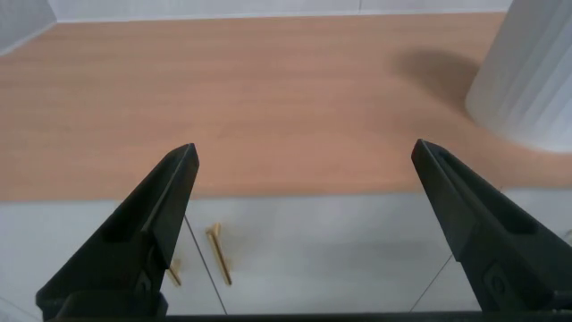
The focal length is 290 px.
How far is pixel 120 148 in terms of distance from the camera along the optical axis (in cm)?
35.2

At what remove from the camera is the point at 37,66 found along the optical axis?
53.1 cm

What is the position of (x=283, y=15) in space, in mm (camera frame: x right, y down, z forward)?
(-6, -375, 734)

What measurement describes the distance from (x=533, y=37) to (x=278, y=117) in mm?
288

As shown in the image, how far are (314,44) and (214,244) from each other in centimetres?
43.7

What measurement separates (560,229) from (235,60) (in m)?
0.580

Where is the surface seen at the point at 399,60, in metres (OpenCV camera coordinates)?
(0.208, -0.188, 0.528)

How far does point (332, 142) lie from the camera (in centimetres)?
35.5

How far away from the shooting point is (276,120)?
1.278 feet

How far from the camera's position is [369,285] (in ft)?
1.711

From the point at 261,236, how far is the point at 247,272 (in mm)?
113

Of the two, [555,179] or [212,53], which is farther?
[212,53]

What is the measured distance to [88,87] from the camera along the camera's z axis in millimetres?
469

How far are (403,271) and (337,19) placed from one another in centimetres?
58.9

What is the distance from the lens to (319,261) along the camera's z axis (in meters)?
0.437

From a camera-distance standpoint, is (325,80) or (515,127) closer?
(515,127)

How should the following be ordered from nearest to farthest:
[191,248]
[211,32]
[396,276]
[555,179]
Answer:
1. [555,179]
2. [191,248]
3. [396,276]
4. [211,32]

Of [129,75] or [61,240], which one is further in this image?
[129,75]

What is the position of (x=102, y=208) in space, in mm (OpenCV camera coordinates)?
(-199, 49, 310)

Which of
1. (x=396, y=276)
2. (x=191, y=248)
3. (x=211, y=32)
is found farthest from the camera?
(x=211, y=32)

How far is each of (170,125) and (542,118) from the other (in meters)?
0.441

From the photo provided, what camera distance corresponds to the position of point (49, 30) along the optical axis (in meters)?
0.682

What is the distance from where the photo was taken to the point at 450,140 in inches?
13.92
